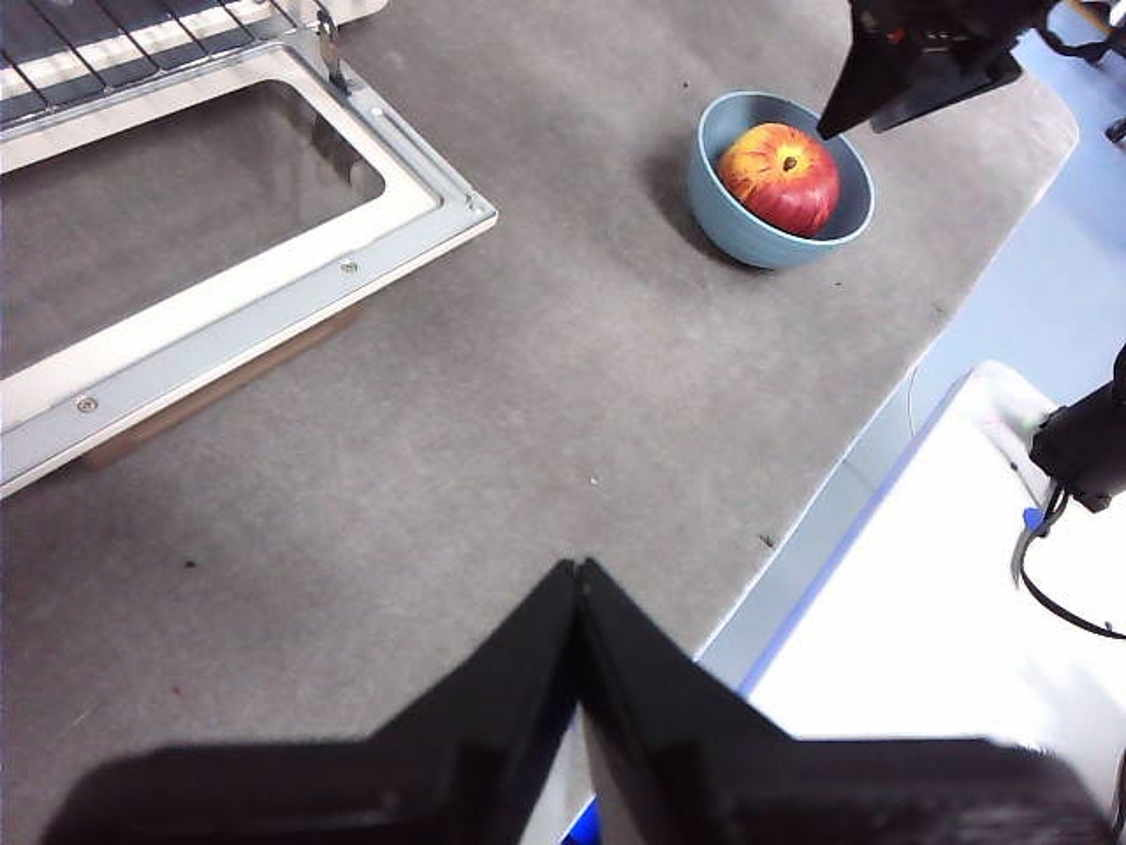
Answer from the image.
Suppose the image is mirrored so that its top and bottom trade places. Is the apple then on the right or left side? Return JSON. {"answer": "right"}
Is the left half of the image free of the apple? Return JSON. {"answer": "yes"}
